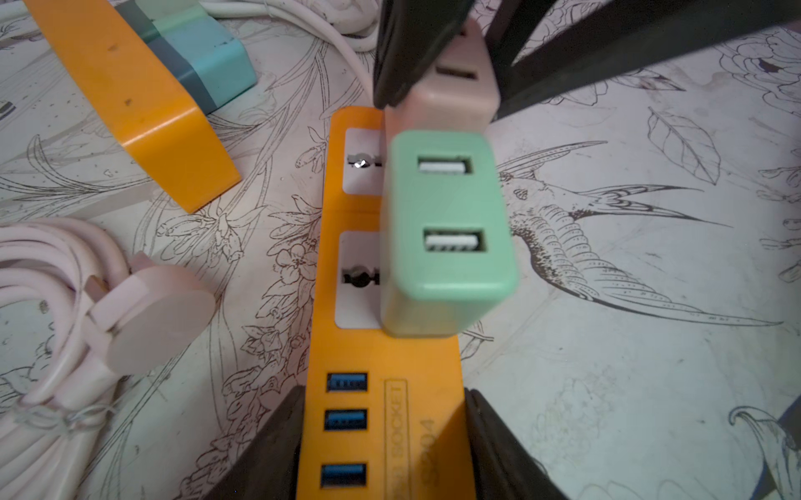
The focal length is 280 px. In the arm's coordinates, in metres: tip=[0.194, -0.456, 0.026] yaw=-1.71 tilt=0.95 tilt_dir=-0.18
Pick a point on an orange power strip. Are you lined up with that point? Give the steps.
Orange power strip: at (385, 445)
Going straight down, the gripper lands at: (388, 403)
Gap right in the picture ~ -0.002 m
Gap up in the picture ~ -0.009 m
Picture right, in the arm's axes = (cos(yaw), sin(yaw)) = (cos(-1.71), sin(-1.71)) = (-0.139, -0.990)
Picture up, in the arm's axes = (-sin(yaw), cos(yaw)) = (0.990, -0.139)
Move = gap right * picture right + gap up * picture up = -0.002 * (-0.139, -0.990) + (-0.009) * (0.990, -0.139) = (-0.009, 0.003) m
New position = tip + move = (0.194, -0.456) + (-0.009, 0.003) = (0.185, -0.453) m
Distance to move = sqrt((-0.009)**2 + 0.003**2) = 0.009 m
Lined up (within 0.02 m)? 0.009 < 0.02, so yes
